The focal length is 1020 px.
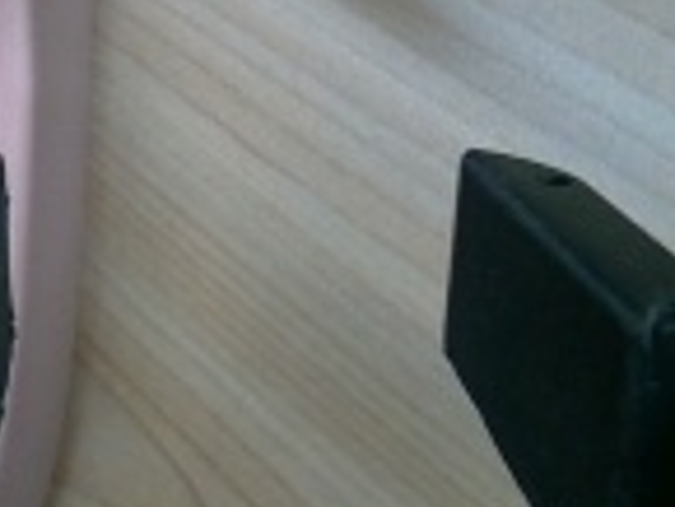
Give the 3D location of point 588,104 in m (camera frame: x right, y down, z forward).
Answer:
(0.043, -0.026, 0.186)

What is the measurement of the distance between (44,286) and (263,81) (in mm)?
55

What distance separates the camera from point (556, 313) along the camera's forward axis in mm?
88

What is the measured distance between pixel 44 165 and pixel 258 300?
4.6 centimetres

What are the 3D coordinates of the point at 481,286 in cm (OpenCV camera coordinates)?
(1.3, 0.3, 10.2)

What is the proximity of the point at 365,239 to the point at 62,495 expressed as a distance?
6.6 cm

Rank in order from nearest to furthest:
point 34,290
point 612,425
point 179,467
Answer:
1. point 612,425
2. point 34,290
3. point 179,467

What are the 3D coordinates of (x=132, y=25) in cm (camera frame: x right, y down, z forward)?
(-3.6, -4.0, 17.1)

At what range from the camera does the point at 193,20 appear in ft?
0.569

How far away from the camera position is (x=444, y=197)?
180 mm

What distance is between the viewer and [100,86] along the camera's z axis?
0.557 ft

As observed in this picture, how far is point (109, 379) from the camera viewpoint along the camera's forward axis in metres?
0.167

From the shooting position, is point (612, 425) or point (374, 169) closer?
point (612, 425)

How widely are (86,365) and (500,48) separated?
9.0 centimetres

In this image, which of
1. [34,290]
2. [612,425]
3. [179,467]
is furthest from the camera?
[179,467]

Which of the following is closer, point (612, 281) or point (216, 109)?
point (612, 281)

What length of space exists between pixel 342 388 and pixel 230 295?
24mm

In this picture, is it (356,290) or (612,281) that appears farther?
(356,290)

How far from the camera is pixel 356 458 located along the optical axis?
174 millimetres

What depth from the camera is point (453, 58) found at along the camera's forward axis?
0.597 ft

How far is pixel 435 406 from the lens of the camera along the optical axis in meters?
0.177

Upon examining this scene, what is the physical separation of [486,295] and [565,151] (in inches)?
3.55

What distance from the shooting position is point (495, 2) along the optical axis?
0.184 meters
